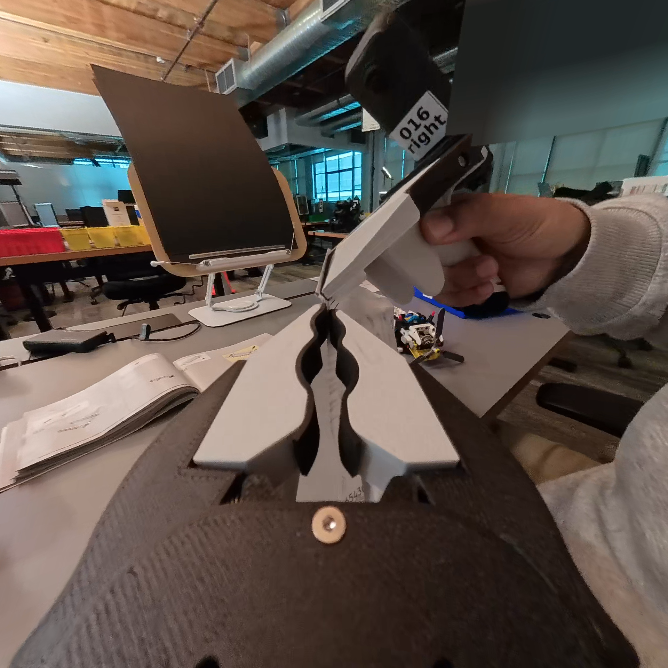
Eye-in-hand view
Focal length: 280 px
Pixel (102, 437) and pixel (54, 379): how much farther off is the second one?

Approx. 0.13 metres.

Tell me the distance from the viewpoint to pixel (50, 47).

Approx. 4.17 metres.

How much depth separates pixel (615, 256) from pixel (127, 5)?

Approx. 3.41 metres.

What distance is there between pixel (102, 437) and pixel (8, 54)?

Approx. 7.16 metres.

How far back from the lens is pixel (8, 54)?

Approx. 4.06 metres.

Checking: how far is pixel (287, 67) from my camera right now?

Approx. 3.65 metres.

Taking depth into account, what's the distance between pixel (615, 256) and pixel (127, 5)?

Approx. 6.10 metres.

